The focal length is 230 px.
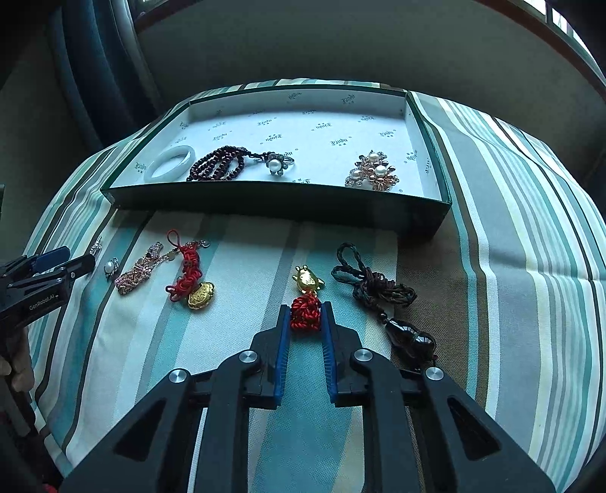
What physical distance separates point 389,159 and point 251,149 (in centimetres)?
14.2

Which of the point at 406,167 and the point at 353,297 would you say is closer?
the point at 353,297

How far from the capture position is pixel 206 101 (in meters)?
0.281

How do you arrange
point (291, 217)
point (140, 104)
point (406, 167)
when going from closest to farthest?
point (291, 217), point (406, 167), point (140, 104)

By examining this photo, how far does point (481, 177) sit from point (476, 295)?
145 millimetres

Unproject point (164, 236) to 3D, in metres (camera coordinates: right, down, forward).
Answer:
(-0.121, -0.016, 0.174)

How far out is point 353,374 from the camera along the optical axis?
0.069 metres

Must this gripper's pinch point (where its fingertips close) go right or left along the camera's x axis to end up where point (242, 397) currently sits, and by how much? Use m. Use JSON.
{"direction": "left", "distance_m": 0.019}

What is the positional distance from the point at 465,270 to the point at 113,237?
1.049ft

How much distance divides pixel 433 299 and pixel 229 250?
14.0 cm

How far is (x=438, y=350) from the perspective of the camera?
10.8 centimetres

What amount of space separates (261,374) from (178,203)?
16.3 cm

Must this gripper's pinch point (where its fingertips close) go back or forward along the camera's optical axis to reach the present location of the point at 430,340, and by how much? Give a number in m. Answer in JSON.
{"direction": "back", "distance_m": 0.028}

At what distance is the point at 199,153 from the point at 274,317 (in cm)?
21.9

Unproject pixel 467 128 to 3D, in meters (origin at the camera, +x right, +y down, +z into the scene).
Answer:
(0.272, -0.210, 0.273)

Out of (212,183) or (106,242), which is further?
(106,242)

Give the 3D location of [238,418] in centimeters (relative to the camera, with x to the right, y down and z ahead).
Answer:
(-1.7, 4.3, 4.8)

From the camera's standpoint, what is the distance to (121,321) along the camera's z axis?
0.439 feet

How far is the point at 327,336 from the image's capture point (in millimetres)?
91

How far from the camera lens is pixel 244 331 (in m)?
0.127

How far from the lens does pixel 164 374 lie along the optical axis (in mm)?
113

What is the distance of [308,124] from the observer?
0.802ft

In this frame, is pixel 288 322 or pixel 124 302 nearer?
pixel 288 322

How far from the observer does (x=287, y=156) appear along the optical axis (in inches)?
7.83

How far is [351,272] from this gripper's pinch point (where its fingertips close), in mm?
37

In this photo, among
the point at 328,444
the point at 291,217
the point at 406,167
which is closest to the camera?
the point at 328,444

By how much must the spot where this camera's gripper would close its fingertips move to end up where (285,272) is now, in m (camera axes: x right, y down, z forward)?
(-0.013, -0.025, 0.016)
